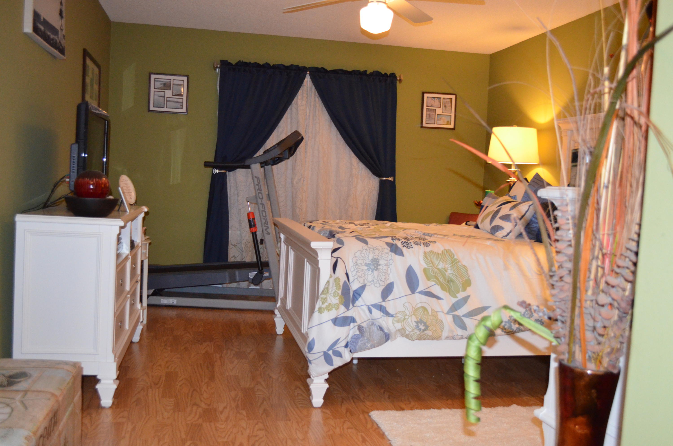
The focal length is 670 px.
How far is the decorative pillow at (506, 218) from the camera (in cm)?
436.0
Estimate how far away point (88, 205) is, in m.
3.16
